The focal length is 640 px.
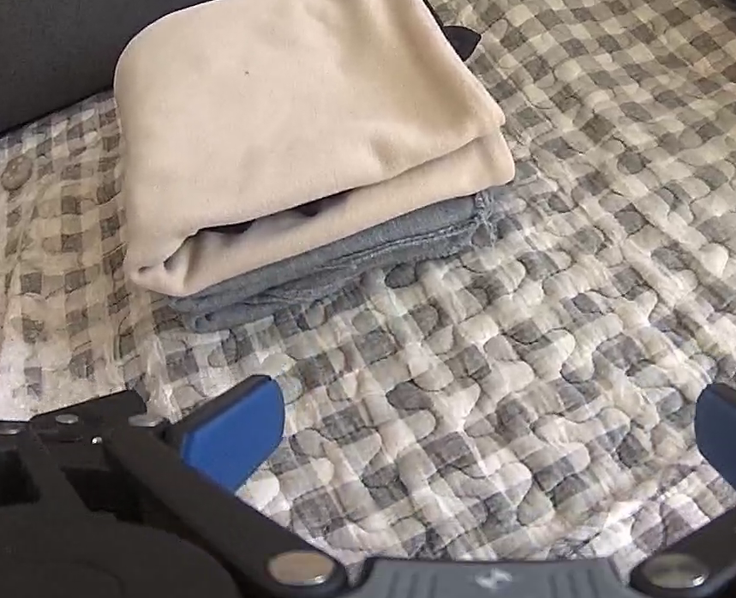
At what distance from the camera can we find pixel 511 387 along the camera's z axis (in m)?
0.276

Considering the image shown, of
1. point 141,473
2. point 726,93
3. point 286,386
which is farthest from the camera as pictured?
point 726,93

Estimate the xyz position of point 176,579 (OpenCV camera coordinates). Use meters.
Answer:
(-0.020, 0.028, 0.058)

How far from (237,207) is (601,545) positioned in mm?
201

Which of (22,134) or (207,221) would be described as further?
(22,134)

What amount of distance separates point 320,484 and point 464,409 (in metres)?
0.071

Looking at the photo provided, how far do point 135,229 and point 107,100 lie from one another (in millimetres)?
292

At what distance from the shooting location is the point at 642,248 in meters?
0.305

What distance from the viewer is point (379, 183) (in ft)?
0.961

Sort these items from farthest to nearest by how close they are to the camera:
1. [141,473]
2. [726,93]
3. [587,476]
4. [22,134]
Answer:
1. [22,134]
2. [726,93]
3. [587,476]
4. [141,473]

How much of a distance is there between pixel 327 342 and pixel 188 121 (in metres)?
0.126

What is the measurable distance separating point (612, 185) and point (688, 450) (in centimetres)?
16.3

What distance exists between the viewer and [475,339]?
0.295 m

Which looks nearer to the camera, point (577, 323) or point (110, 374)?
point (577, 323)

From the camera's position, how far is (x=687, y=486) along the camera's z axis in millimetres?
221

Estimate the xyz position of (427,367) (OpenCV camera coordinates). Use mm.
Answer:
(27, 32, 290)

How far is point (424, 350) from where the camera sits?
29.9 cm

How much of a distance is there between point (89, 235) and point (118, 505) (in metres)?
0.363

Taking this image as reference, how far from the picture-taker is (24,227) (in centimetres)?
42.7

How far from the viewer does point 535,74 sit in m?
0.400

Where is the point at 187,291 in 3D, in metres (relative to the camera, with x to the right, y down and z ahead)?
(-0.085, -0.002, 0.289)

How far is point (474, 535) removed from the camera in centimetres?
23.6
